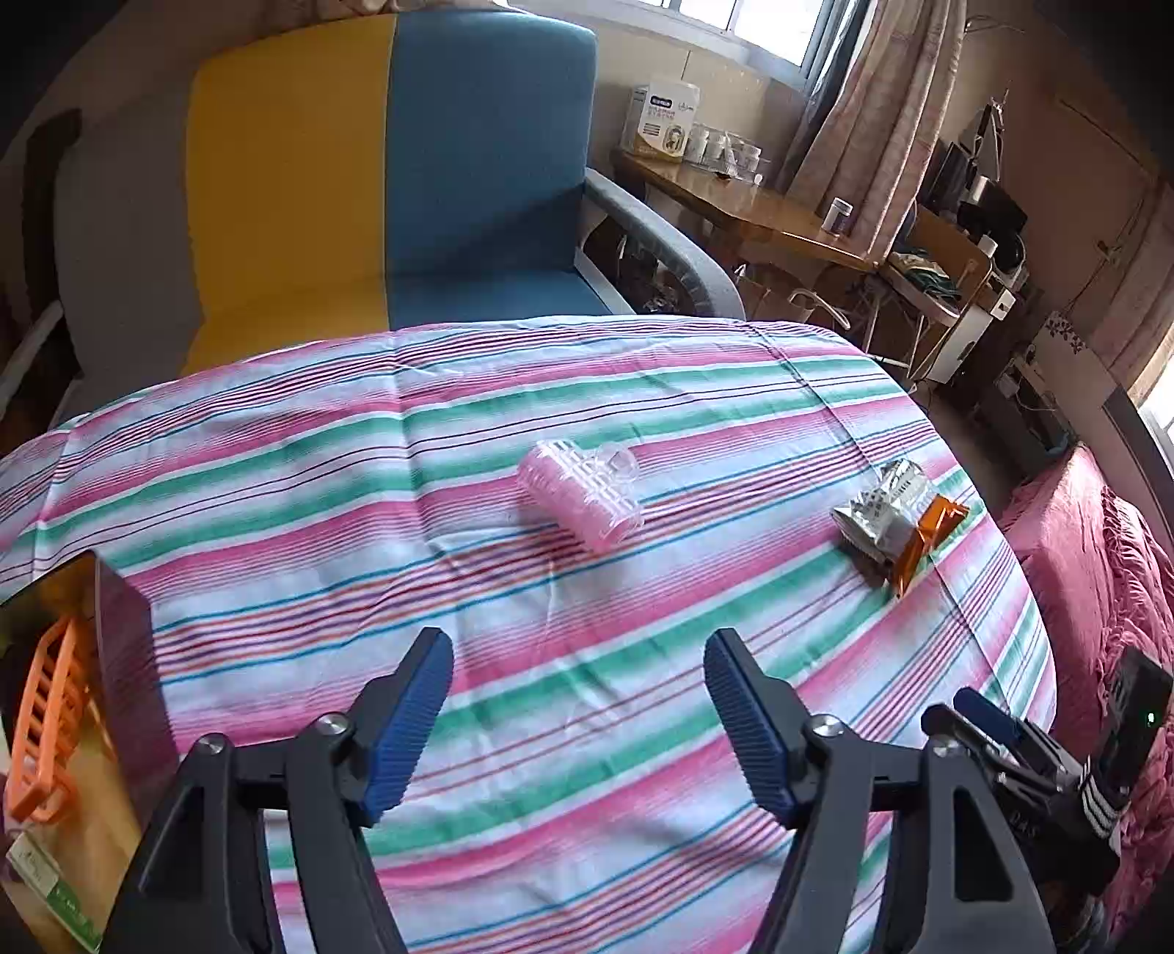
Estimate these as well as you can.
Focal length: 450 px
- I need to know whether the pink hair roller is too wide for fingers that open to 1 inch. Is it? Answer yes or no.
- yes
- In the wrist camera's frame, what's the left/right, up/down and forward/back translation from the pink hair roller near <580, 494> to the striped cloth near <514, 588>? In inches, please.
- 1 inch left / 2 inches down / 0 inches back
